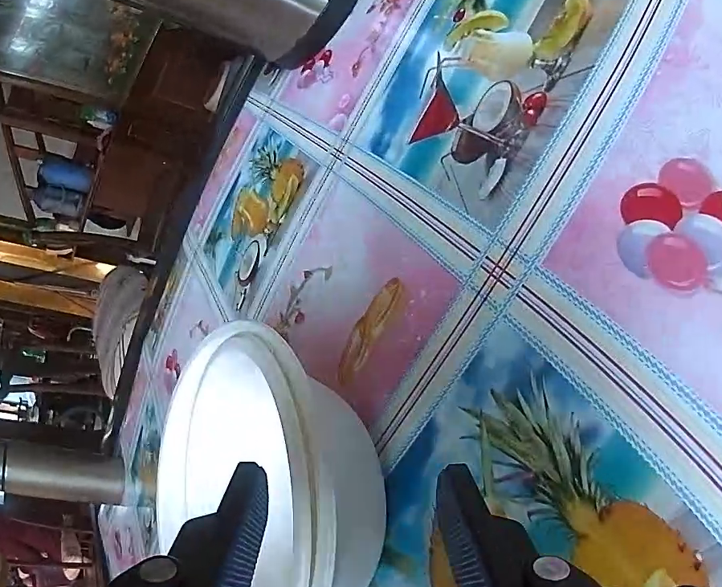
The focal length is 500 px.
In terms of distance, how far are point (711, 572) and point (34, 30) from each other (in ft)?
11.234

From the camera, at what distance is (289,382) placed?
15.8cm

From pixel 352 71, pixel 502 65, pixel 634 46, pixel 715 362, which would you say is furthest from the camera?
pixel 352 71

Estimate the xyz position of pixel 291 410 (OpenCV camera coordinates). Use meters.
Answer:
(-0.022, 0.037, 0.151)

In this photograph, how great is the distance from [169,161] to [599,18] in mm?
2922

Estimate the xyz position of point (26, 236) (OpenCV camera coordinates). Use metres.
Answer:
(-2.201, -0.440, 2.725)

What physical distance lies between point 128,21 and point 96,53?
27.3 cm

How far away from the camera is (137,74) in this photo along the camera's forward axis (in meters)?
2.527

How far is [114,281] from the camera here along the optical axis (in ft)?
5.856

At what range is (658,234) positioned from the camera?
126mm

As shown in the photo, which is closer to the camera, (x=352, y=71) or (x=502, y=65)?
(x=502, y=65)

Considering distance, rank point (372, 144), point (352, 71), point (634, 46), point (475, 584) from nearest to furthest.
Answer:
point (475, 584) < point (634, 46) < point (372, 144) < point (352, 71)

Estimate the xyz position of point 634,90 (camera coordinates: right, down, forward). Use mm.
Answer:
(92, -71, 140)

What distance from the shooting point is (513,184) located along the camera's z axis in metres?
0.175

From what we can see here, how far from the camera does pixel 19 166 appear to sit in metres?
2.730

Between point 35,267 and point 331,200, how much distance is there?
3257mm

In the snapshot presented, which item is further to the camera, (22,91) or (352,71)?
(22,91)

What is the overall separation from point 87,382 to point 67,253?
2.593 meters

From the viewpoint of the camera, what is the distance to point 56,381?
15.686 feet

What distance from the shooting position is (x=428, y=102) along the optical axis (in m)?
0.226

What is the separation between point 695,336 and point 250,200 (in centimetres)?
32.4

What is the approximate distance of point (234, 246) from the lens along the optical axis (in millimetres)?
373
